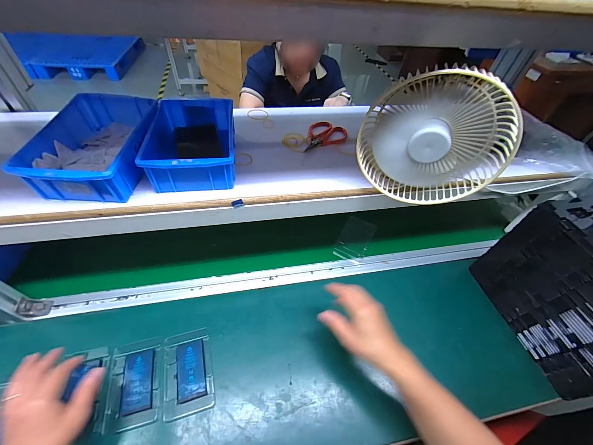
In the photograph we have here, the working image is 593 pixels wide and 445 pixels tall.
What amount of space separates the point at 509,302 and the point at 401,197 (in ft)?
1.149

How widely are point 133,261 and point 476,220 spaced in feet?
3.150

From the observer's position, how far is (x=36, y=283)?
546 millimetres

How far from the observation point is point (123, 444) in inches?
15.08

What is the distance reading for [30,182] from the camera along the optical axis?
0.353m

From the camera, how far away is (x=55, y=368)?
0.363 meters

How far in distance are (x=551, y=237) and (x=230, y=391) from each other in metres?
0.615

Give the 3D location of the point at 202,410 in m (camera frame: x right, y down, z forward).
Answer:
(-0.150, 0.301, 0.413)

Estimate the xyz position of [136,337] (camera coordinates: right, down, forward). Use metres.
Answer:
(-0.292, 0.211, 0.472)

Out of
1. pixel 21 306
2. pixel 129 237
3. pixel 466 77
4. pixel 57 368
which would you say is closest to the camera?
pixel 466 77

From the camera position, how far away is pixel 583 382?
428 mm

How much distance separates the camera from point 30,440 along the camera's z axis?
12.11 inches

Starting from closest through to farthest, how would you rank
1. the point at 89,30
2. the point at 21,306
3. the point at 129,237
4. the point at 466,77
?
the point at 89,30, the point at 466,77, the point at 21,306, the point at 129,237

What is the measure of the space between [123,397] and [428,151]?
604 mm

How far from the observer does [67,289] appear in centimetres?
58.6

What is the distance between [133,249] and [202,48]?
86.77 inches

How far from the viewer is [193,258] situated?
2.301 feet

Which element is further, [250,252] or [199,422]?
[250,252]

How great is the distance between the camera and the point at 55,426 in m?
0.326

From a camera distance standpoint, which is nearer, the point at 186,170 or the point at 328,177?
the point at 186,170

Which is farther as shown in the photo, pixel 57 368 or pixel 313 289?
pixel 313 289

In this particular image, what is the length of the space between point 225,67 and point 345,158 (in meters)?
2.123

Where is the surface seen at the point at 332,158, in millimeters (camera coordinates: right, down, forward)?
(71, -127, 508)
